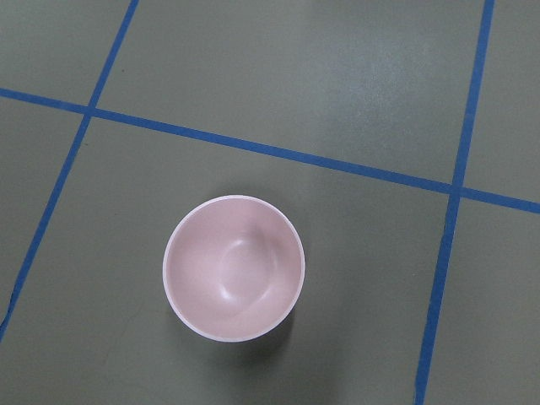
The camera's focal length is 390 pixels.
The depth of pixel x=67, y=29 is 47.4 centimetres.
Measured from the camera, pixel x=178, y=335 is 37.6 centimetres away.
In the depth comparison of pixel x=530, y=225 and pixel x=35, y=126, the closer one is pixel x=530, y=225.
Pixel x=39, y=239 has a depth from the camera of 41.3 centimetres.
